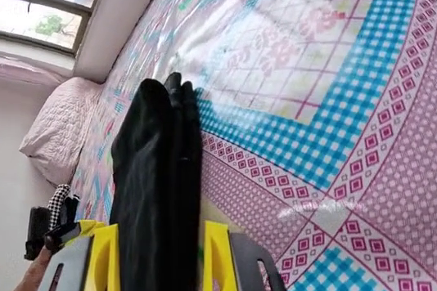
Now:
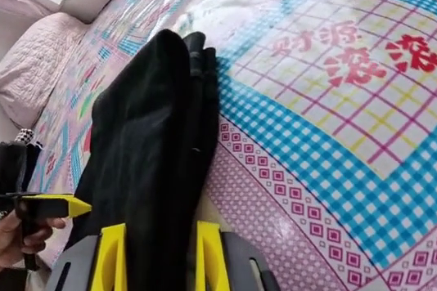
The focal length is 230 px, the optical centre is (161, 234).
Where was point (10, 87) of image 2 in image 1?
[42, 151]
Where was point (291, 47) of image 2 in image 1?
[238, 61]
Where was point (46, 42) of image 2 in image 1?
[67, 106]
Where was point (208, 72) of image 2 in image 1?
[186, 101]
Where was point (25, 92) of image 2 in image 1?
[57, 154]
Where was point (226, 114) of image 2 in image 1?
[203, 127]
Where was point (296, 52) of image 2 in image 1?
[242, 64]
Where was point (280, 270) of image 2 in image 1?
[252, 223]
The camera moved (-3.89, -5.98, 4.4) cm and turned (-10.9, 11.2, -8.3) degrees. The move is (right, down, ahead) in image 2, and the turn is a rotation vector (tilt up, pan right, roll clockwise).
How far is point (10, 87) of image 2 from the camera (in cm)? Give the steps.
In image 1: (42, 151)
Lens distortion: too large to triangulate
Depth by eye ≈ 139.1 cm
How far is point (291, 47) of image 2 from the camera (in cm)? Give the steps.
In image 1: (238, 61)
Lens distortion: too large to triangulate
Depth by eye ≈ 15.5 cm
